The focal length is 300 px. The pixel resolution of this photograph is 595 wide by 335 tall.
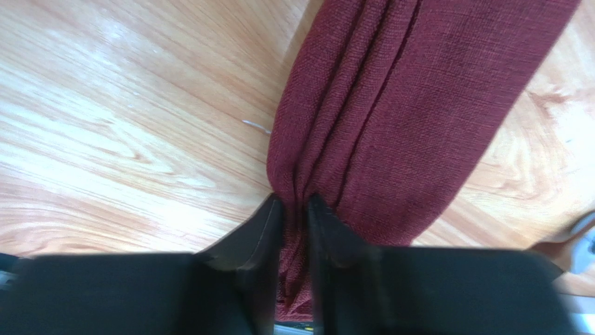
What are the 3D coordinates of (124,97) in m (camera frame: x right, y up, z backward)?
(-0.064, 0.026, -0.113)

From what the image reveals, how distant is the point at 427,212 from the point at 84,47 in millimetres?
164

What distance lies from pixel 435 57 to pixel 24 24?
14.6 cm

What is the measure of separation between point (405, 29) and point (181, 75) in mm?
87

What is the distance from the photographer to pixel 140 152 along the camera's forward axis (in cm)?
12.6

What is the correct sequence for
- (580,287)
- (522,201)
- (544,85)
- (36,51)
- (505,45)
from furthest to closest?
(580,287) > (522,201) > (544,85) > (505,45) > (36,51)

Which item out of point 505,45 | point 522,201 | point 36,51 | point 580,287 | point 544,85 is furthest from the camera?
point 580,287

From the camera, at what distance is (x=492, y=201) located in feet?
0.603

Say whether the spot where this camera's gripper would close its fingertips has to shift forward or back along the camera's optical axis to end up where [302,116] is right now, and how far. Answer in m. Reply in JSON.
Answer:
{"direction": "back", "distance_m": 0.025}

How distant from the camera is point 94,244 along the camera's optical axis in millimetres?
150

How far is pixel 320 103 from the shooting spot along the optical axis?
12.4 centimetres

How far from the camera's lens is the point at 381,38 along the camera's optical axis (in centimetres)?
11.4

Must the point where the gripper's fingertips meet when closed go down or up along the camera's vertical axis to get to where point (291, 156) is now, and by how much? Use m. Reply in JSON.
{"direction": "up", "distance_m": 0.022}

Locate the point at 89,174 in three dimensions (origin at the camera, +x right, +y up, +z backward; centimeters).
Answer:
(-8.8, -0.3, -12.8)

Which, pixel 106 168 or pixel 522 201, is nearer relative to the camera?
pixel 106 168

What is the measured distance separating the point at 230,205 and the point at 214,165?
0.081ft

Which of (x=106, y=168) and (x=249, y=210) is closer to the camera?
(x=106, y=168)

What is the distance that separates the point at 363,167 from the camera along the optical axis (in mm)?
138

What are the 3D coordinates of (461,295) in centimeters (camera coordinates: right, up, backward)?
(1.7, -1.3, -3.1)

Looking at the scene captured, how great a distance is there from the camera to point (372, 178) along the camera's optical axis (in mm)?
141

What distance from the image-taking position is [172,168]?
13.3 cm

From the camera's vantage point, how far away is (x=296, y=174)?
137 mm

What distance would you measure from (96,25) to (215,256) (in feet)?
0.285

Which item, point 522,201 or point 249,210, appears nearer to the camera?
point 249,210

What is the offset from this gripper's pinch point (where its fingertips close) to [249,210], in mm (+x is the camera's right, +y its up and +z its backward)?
(-22, -5, -5)

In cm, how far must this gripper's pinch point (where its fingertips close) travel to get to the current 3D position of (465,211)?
11.4

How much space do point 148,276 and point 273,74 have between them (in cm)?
9.8
